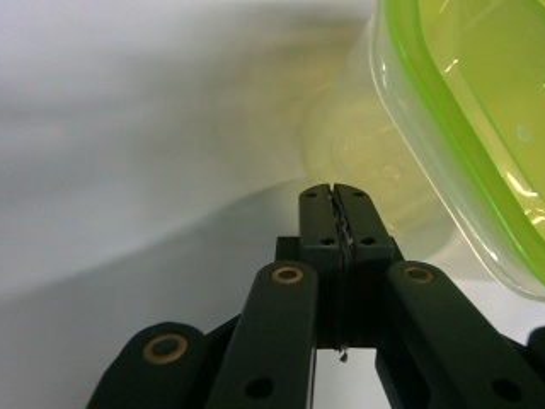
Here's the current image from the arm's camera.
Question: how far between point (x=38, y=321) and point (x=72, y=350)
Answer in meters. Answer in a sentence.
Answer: The Euclidean distance from point (x=38, y=321) to point (x=72, y=350) measures 0.010 meters.

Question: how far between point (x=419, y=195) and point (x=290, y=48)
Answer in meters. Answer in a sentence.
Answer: The Euclidean distance from point (x=419, y=195) to point (x=290, y=48) measures 0.076 meters.

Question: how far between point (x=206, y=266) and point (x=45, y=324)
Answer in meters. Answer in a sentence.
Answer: The Euclidean distance from point (x=206, y=266) to point (x=45, y=324) measures 0.039 meters.

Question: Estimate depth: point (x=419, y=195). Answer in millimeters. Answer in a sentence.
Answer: The depth of point (x=419, y=195) is 146 millimeters.

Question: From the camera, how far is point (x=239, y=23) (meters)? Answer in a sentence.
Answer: In this image, the depth of point (x=239, y=23) is roughly 0.130 meters.

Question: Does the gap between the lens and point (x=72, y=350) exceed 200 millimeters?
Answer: Nope

